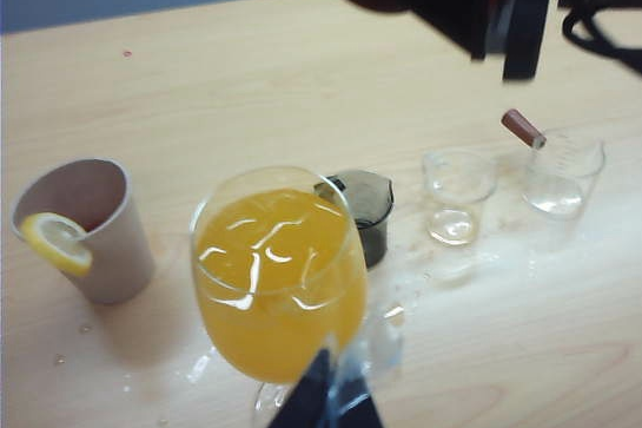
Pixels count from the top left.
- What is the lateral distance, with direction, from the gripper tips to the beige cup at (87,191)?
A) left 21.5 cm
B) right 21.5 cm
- A
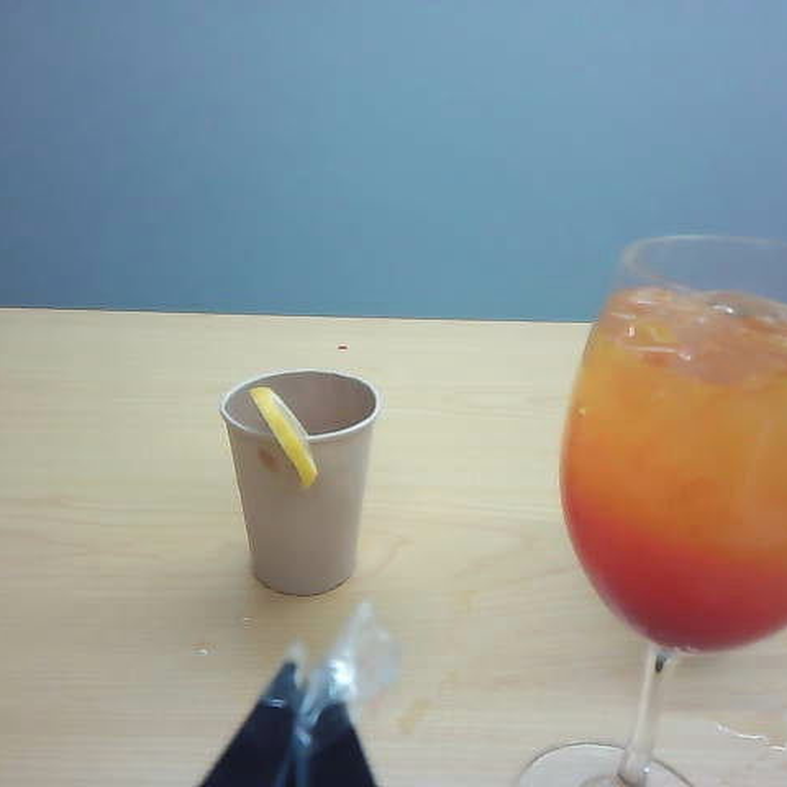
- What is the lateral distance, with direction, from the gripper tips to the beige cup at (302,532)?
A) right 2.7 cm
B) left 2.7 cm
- B
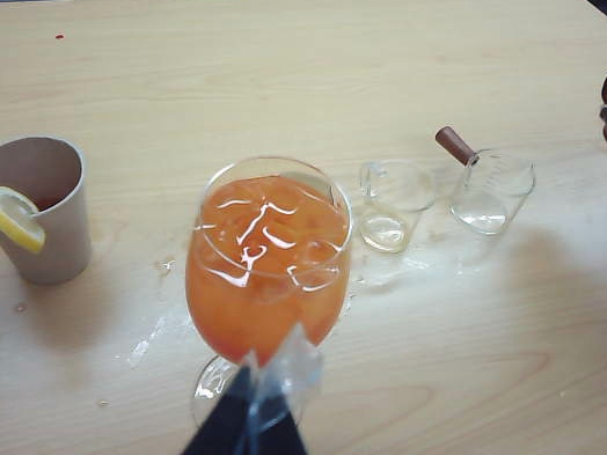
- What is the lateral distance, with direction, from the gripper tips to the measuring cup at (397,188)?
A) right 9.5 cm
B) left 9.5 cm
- A
